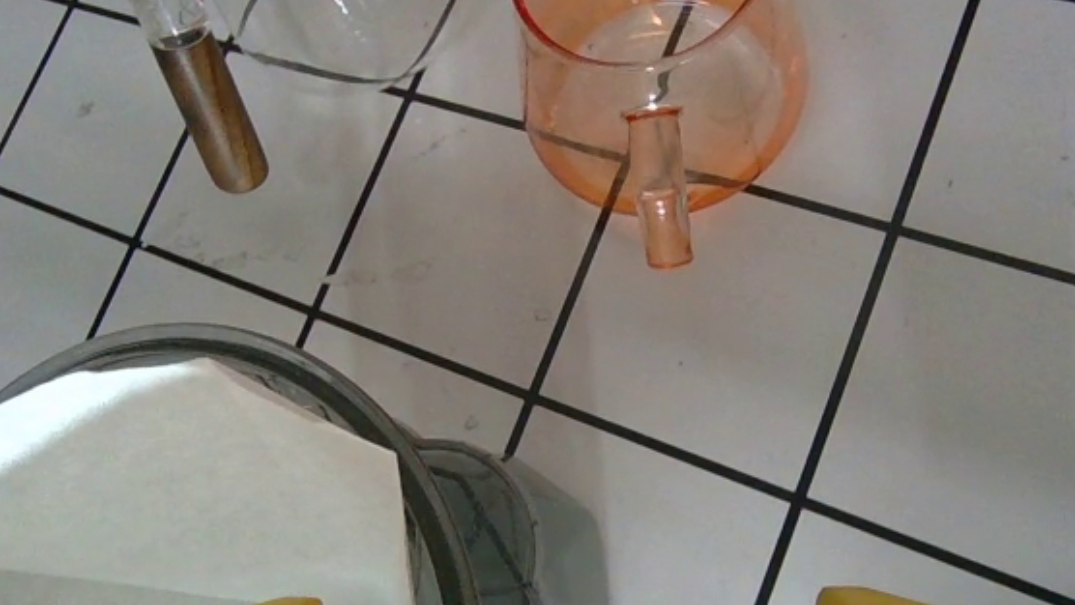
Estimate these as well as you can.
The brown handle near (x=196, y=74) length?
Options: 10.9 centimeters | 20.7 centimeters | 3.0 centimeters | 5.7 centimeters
5.7 centimeters
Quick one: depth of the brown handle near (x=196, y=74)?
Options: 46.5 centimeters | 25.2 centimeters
25.2 centimeters
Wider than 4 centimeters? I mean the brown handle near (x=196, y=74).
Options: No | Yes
No
